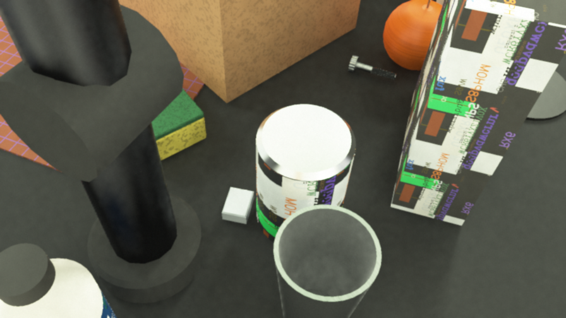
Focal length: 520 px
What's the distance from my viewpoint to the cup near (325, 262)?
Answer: 0.388 m
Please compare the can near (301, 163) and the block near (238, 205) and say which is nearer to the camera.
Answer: The can
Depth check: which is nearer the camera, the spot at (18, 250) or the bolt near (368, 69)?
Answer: The spot at (18, 250)
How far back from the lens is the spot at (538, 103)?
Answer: 0.561 m
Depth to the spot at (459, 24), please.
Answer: 0.313 m
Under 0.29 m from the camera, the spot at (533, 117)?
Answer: No
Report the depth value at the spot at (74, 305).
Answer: 0.290 m
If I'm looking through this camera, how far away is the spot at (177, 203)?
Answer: 0.428 m
